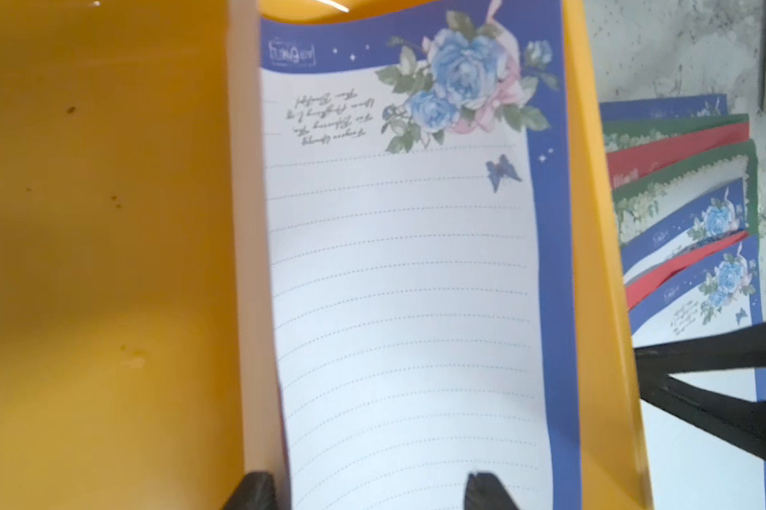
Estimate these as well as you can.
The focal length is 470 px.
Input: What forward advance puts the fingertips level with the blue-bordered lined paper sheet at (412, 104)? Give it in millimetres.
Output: 83 millimetres
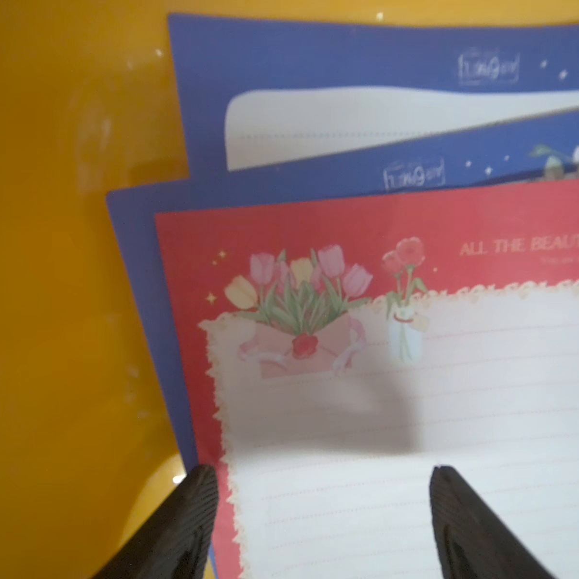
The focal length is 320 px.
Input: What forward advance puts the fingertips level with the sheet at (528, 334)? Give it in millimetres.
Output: 19 millimetres
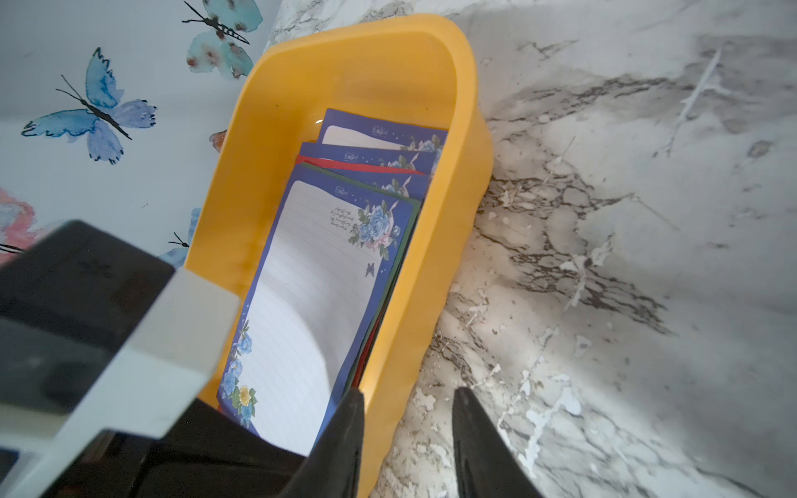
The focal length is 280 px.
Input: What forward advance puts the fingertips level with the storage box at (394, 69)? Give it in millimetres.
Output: 134 millimetres
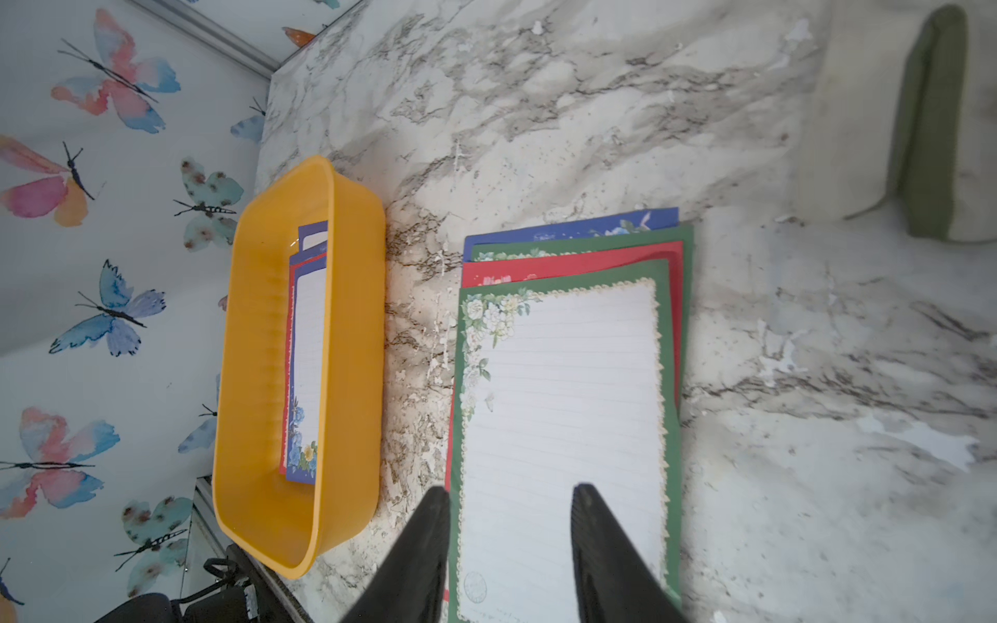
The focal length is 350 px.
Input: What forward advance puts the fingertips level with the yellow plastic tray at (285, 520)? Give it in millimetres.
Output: 174 millimetres
